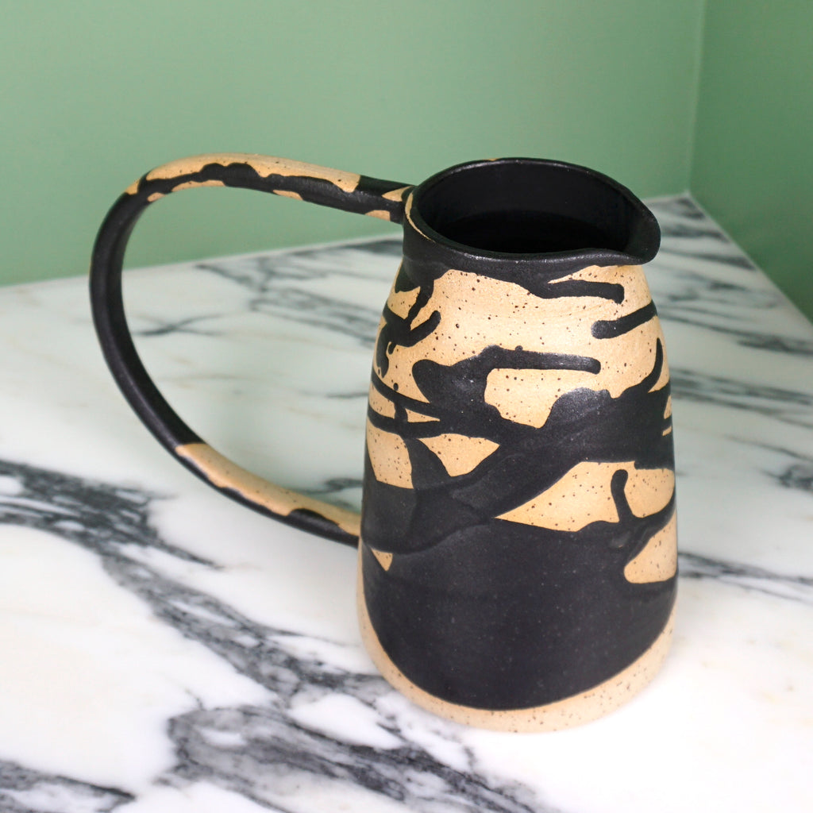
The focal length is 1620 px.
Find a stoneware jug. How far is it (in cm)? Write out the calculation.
Position in the image: (481, 434)
Edges: (367, 178), (603, 710)
Span in pixels = sqrt((603 - 367)^2 + (710 - 178)^2) = 582 px
Actual span: about 19.8 cm
Distance = focal length * actual span / span in pixels = 1620 * 19.8 / 582 = 55.1 cm
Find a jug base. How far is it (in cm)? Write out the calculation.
Position in the image: (534, 714)
Edges: (383, 676), (637, 692)
Span in pixels = sqrt((637 - 383)^2 + (692 - 676)^2) = 255 px
Actual span: about 9.2 cm
Distance = focal length * actual span / span in pixels = 1620 * 9.2 / 255 = 58.4 cm
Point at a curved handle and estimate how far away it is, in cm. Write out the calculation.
Position in the image: (123, 341)
Edges: (217, 487), (227, 153)
Span in pixels = sqrt((227 - 217)^2 + (487 - 153)^2) = 334 px
Actual span: about 13.0 cm
Distance = focal length * actual span / span in pixels = 1620 * 13.0 / 334 = 63.1 cm
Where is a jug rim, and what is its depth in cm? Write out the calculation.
Position in the image: (573, 198)
Edges: (407, 198), (658, 228)
Span in pixels = sqrt((658 - 407)^2 + (228 - 198)^2) = 253 px
Actual span: about 8.5 cm
Distance = focal length * actual span / span in pixels = 1620 * 8.5 / 253 = 54.4 cm
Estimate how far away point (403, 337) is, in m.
0.540
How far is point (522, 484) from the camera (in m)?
0.532
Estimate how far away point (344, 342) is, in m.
0.836
